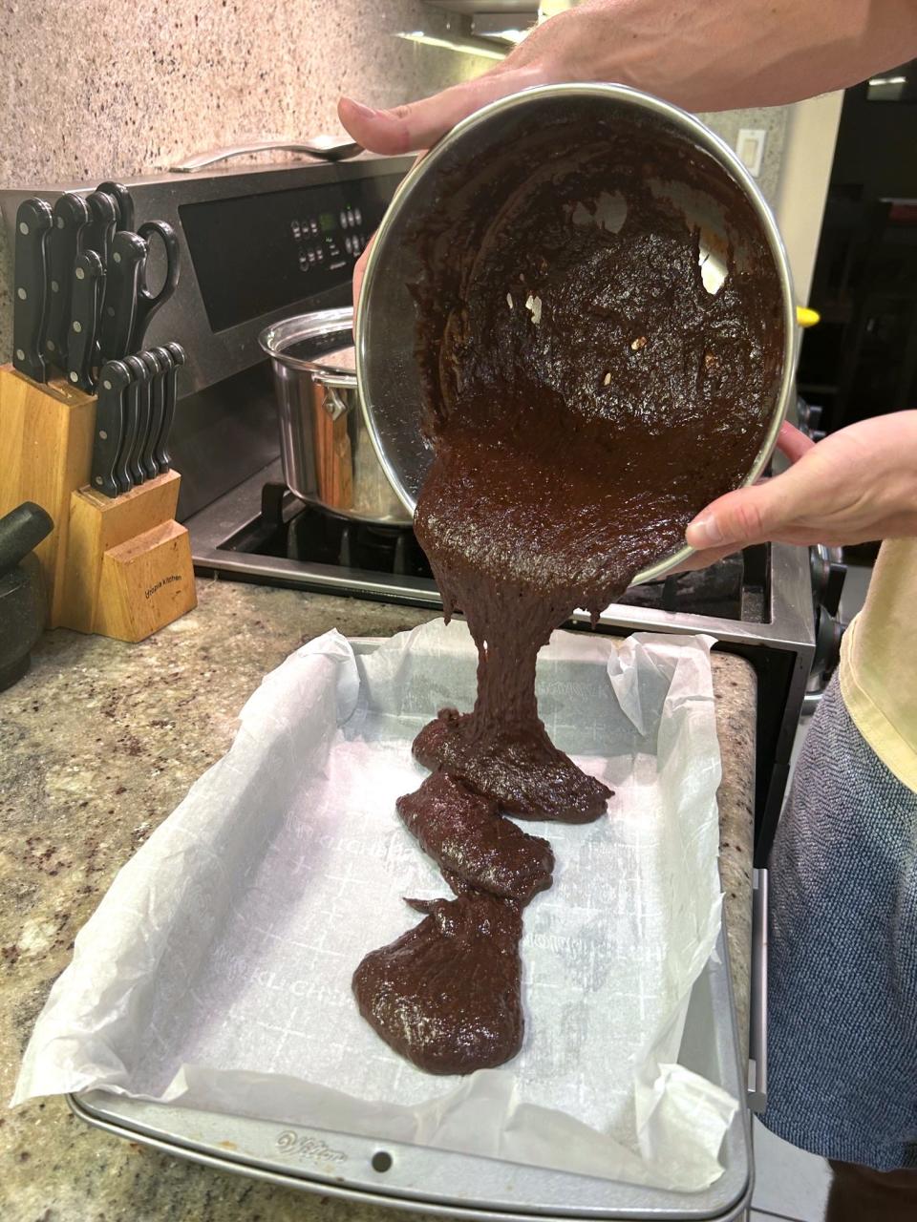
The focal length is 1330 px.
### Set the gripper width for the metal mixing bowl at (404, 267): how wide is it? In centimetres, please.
Approximately 24.9 cm.

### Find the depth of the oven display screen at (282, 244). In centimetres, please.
124.0 cm.

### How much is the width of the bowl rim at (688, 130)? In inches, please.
About 9.9 in.

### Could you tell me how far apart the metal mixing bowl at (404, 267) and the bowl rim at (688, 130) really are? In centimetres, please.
19.7 cm or so.

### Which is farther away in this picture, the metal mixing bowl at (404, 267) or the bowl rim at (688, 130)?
Farther: the metal mixing bowl

